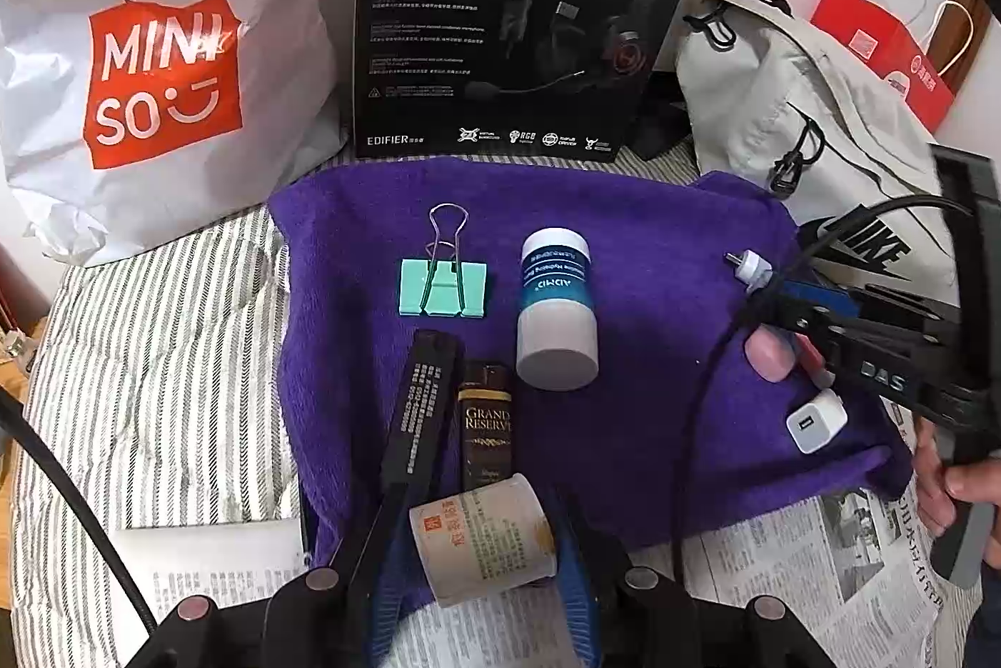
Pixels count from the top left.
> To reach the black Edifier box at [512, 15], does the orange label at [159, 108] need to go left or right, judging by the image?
right
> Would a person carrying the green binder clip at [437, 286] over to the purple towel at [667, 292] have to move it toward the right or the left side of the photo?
right
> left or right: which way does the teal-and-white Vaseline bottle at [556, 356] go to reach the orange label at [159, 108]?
left
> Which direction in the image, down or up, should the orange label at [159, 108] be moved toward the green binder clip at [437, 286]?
down
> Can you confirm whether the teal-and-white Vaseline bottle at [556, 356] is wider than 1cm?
yes
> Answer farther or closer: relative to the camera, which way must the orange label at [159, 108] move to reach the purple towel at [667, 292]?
farther
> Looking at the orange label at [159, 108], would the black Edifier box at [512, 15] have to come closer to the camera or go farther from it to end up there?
closer
